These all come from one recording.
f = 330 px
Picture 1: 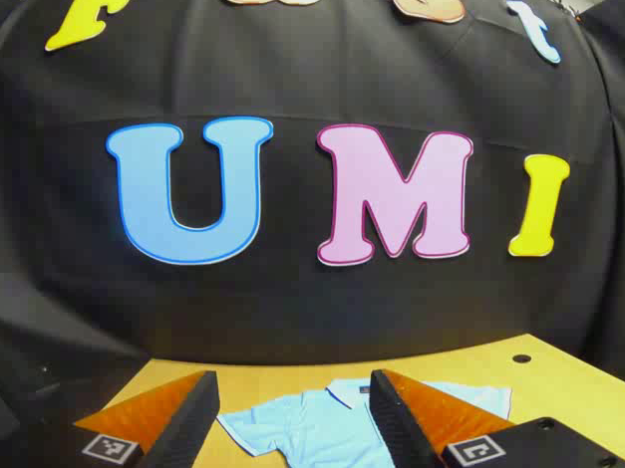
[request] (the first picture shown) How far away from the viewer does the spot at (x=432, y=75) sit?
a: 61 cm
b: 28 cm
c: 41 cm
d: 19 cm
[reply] a
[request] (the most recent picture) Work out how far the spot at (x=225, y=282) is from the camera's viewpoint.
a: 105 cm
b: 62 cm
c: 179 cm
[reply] b
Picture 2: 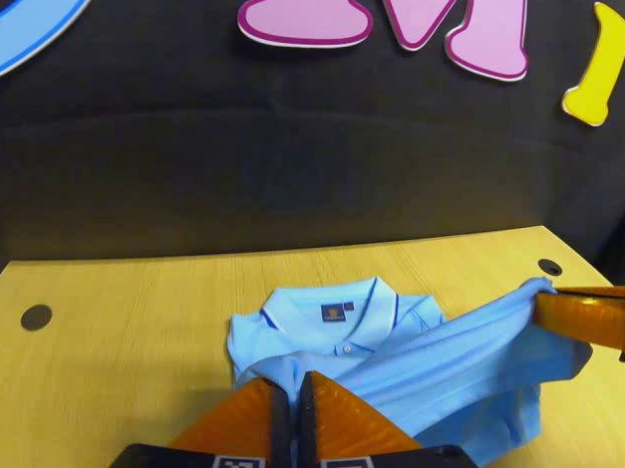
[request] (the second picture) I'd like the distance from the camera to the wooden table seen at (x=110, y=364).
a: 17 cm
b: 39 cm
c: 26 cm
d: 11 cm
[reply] c
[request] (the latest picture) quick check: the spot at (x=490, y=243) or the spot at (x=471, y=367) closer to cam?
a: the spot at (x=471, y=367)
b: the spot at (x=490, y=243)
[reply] a
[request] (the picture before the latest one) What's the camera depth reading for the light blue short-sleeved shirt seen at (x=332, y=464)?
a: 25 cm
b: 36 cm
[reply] b
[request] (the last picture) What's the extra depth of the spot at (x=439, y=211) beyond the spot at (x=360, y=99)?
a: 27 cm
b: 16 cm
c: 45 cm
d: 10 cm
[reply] b
